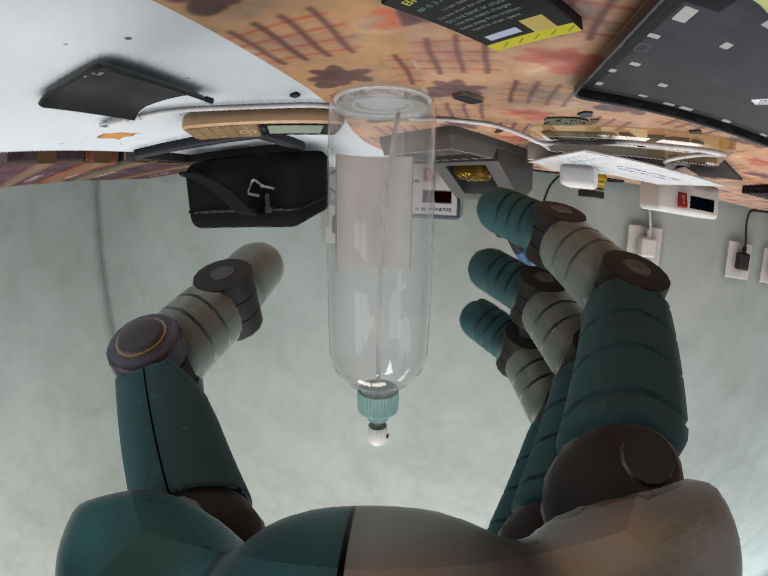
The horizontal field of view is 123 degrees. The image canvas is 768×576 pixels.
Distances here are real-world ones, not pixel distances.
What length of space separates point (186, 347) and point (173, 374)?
24mm

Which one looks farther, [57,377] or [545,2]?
[57,377]

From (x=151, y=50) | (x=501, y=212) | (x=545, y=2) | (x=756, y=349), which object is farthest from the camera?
(x=756, y=349)

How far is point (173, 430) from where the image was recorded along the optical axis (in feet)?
0.28

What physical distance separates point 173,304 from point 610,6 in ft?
0.65

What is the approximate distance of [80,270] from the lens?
0.95m

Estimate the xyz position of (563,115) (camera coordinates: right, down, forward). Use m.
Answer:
(0.123, -0.118, 0.205)

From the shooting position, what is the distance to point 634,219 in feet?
1.95

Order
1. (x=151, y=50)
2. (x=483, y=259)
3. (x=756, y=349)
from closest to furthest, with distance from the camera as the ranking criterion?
(x=151, y=50) < (x=483, y=259) < (x=756, y=349)

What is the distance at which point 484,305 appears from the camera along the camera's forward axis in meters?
0.21

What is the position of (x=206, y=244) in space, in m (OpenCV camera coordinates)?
(-0.477, -0.117, 0.878)

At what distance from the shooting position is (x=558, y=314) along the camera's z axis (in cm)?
14.5

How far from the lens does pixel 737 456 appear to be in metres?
0.60

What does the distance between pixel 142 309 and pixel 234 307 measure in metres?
1.15

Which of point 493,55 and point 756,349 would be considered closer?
point 493,55

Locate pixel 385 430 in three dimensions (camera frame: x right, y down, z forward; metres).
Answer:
(0.001, 0.107, 0.255)

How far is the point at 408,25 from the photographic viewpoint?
0.348 feet

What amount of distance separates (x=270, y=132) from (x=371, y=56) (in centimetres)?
14.0

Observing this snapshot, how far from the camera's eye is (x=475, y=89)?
178mm

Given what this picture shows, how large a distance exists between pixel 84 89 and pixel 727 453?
1.37 m

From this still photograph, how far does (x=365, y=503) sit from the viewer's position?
949 mm

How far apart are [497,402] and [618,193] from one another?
1.724 feet

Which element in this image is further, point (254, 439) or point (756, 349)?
point (254, 439)
